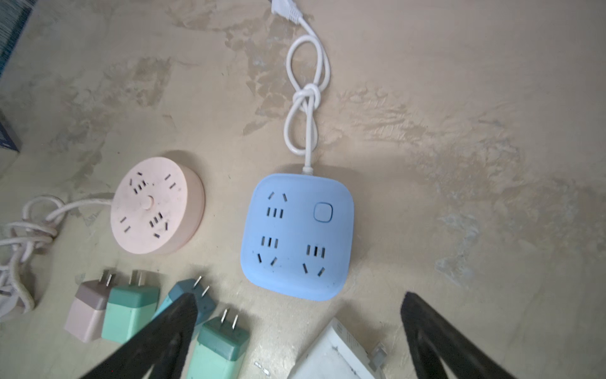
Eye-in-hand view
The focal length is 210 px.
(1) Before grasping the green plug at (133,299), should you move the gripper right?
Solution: no
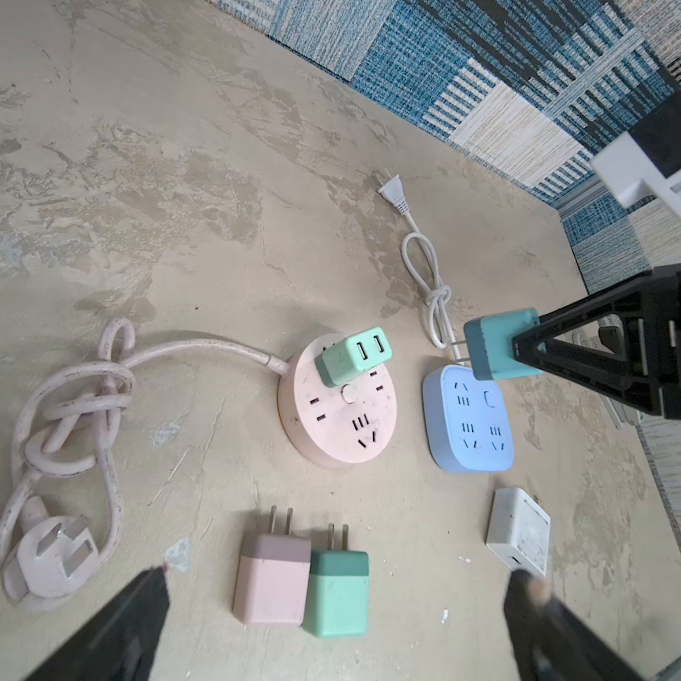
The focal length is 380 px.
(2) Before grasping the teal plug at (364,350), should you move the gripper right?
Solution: yes
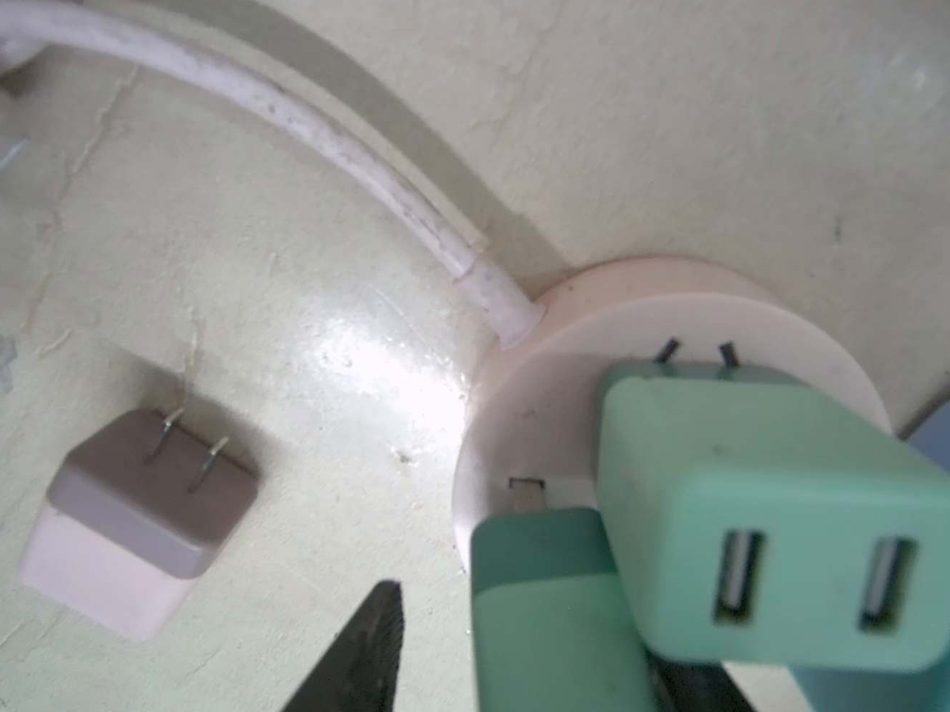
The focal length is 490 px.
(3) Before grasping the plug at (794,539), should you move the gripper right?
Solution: yes
